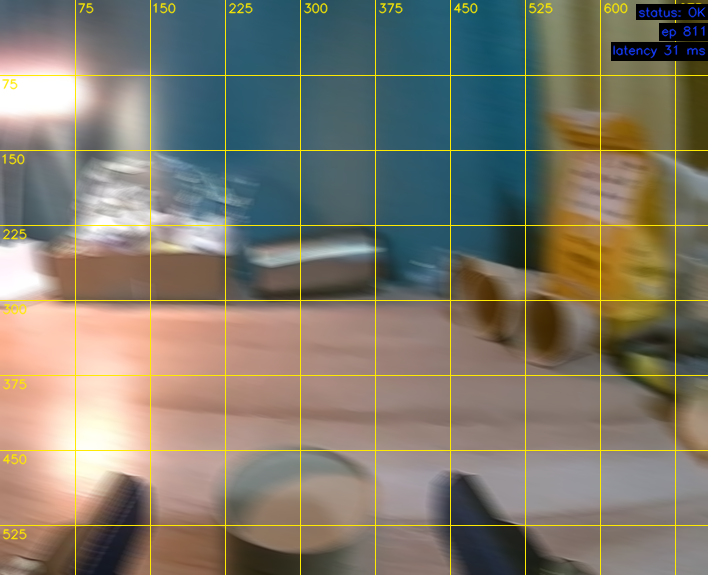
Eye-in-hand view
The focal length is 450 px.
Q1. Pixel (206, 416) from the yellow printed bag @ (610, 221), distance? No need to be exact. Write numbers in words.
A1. Forty-five centimetres.

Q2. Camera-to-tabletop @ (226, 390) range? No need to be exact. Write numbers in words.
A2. Thirty-four centimetres.

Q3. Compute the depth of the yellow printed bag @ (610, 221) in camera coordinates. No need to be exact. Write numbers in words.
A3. Forty-four centimetres.

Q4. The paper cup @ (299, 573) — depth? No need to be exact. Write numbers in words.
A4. Eleven centimetres.

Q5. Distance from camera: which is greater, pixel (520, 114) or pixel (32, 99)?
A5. Pixel (520, 114).

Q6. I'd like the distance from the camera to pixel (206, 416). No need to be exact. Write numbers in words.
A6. Thirty-one centimetres.

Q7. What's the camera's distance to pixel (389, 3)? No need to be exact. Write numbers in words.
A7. Fifty-three centimetres.

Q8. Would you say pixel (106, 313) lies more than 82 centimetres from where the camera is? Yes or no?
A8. No.

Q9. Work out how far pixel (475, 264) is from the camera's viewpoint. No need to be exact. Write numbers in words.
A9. Fifty-three centimetres.

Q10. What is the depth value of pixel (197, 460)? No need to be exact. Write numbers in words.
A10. Twenty-six centimetres.

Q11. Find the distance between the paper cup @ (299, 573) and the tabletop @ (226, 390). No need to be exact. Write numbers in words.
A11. Twenty-five centimetres.

